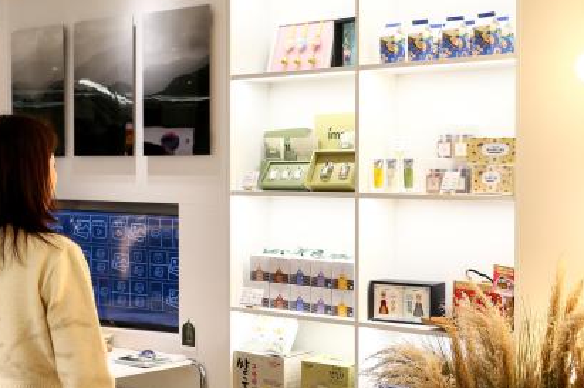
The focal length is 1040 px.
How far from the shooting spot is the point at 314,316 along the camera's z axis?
13.1ft

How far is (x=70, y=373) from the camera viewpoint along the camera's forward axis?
91.9 inches

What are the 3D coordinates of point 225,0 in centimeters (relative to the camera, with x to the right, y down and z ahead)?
(-28, -80, 430)

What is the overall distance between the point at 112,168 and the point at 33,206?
2.33m

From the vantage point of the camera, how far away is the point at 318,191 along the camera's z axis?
158 inches

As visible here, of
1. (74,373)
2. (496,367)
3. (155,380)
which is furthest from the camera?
(155,380)

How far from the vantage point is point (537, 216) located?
3.41 meters

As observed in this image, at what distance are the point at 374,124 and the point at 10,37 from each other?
2.15m

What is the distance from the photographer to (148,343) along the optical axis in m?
4.65

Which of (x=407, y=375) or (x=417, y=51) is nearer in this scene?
(x=407, y=375)

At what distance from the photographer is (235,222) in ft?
14.2

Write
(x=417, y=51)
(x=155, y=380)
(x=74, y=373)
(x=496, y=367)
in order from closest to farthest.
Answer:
(x=74, y=373), (x=496, y=367), (x=417, y=51), (x=155, y=380)

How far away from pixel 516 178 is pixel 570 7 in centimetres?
57

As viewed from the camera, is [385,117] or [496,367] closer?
[496,367]

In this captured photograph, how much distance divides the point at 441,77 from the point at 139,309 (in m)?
1.73

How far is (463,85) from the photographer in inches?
155

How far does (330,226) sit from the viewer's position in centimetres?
431

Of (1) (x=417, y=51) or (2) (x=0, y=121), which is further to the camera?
(1) (x=417, y=51)

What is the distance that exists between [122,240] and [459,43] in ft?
6.23

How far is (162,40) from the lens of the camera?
14.7 ft

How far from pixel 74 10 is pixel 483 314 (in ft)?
9.00

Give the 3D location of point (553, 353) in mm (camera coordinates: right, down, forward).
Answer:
(733, 447, 2960)

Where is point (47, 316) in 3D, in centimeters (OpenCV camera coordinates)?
(-56, 28, 236)
